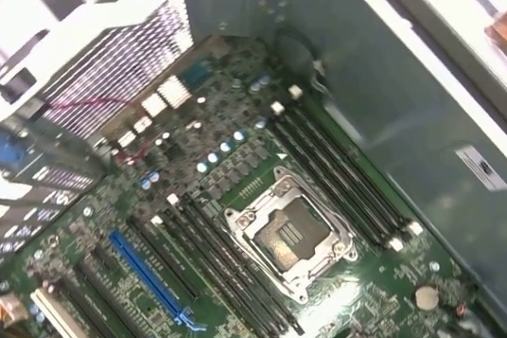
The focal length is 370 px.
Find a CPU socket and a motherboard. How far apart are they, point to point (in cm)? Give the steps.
CPU socket: at (288, 230), depth ≈ 31.6 cm
Motherboard: at (238, 224), depth ≈ 31.6 cm
Difference across the image ≈ 4.3 cm
Depth difference = 31.6 − 31.6 = 0.0 cm
Distance = √(difference across the image² + depth difference²) = √(4.3² + 0.0²) = 4.3 cm
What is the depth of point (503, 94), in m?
0.166
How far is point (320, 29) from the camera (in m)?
0.237
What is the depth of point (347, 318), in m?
0.315
